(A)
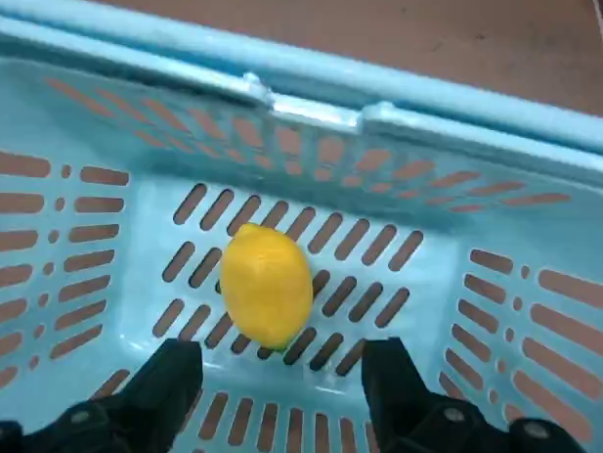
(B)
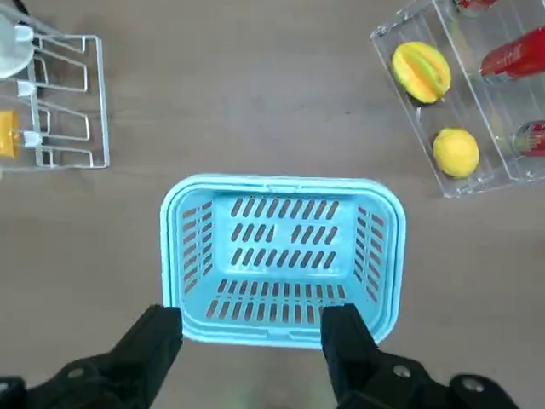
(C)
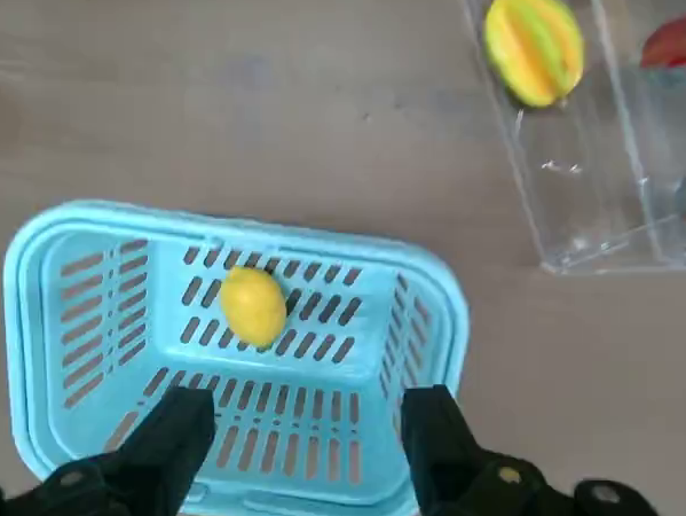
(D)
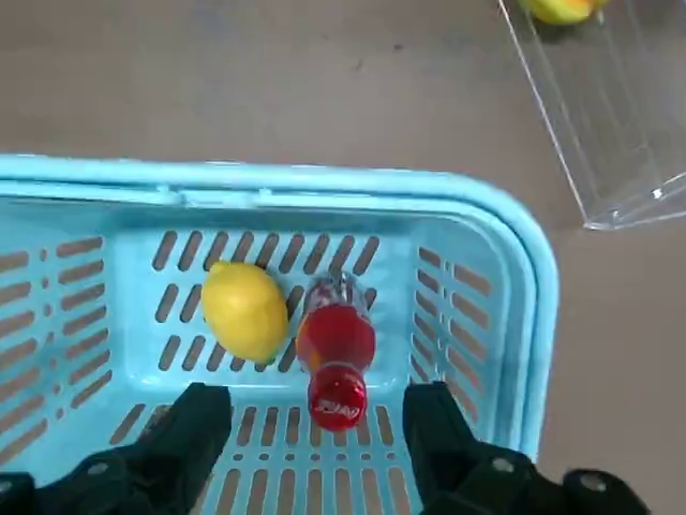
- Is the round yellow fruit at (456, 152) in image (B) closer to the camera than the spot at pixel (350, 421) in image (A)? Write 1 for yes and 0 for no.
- 0
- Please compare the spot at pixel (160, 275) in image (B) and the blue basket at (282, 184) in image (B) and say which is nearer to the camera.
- The blue basket at (282, 184) in image (B)
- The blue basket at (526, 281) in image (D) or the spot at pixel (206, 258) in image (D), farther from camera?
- The spot at pixel (206, 258) in image (D)
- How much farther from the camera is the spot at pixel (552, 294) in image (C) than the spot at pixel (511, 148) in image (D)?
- 14.4 cm
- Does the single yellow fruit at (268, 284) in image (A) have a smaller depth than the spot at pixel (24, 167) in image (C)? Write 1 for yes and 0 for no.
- 1
